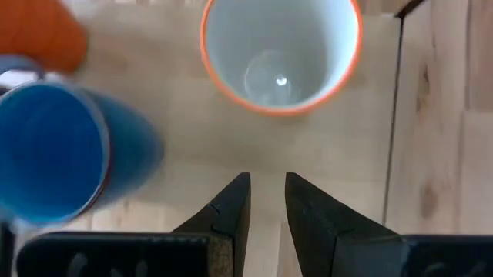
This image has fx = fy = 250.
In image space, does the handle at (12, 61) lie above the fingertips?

Yes.

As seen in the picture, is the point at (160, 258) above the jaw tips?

No.

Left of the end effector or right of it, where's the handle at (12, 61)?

Left.

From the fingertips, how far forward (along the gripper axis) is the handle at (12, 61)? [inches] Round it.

Approximately 3 in.

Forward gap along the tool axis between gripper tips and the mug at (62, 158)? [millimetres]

Approximately 75 mm.

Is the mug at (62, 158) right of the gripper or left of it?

Left.

